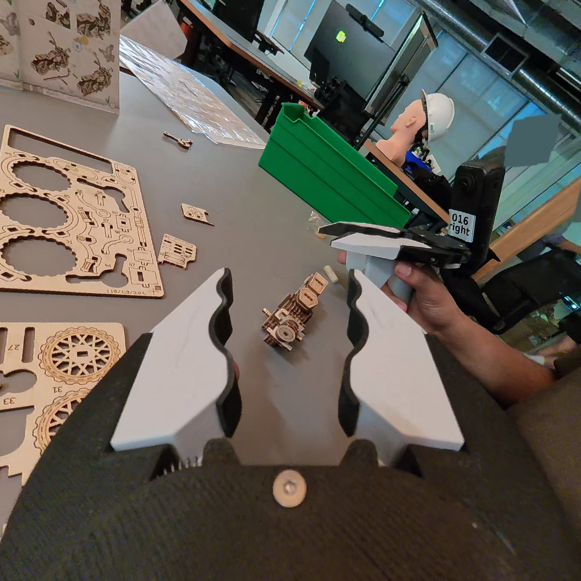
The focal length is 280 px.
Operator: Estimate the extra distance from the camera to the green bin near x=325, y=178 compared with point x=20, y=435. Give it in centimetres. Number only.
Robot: 37.4
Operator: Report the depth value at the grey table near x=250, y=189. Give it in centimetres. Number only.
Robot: 42.2
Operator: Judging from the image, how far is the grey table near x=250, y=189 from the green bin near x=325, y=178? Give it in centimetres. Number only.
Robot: 14.6
